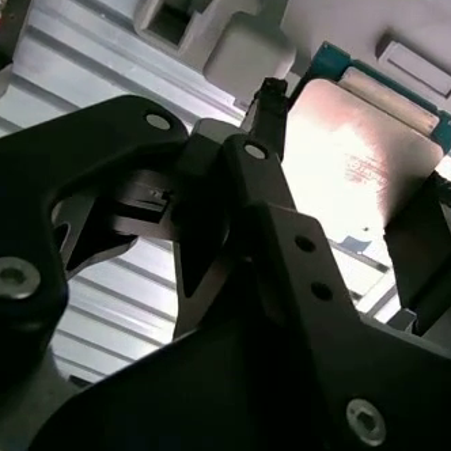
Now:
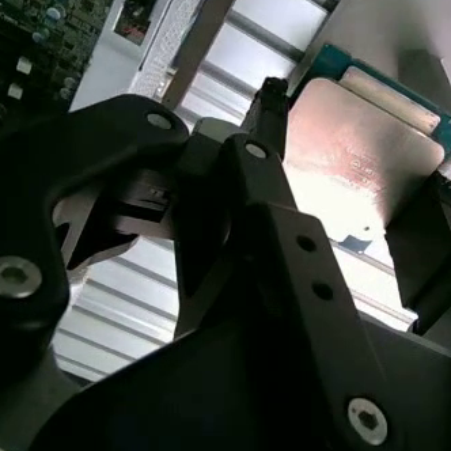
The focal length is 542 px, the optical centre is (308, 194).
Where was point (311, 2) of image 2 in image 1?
out of view
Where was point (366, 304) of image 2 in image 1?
hidden
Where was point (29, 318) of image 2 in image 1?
on the gripper
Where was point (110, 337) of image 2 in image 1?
hidden
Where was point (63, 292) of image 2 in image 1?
on the gripper
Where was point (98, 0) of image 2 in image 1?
out of view
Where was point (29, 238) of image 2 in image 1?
on the gripper
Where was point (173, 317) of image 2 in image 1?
hidden
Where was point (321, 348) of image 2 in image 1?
on the gripper
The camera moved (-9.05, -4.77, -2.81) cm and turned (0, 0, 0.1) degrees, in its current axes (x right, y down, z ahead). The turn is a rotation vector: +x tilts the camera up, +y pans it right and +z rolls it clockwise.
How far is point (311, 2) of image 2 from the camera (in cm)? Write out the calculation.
Match in image 1: out of view, so can't triangulate
Estimated depth ≈ 33.8 cm
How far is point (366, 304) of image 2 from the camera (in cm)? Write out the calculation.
Match in image 1: hidden, so can't triangulate
Estimated depth ≈ 48.4 cm
